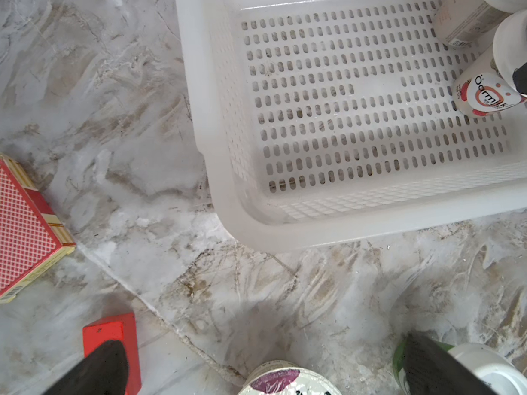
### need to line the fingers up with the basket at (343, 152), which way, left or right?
Right.

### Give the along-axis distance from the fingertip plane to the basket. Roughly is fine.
Roughly 8 inches.

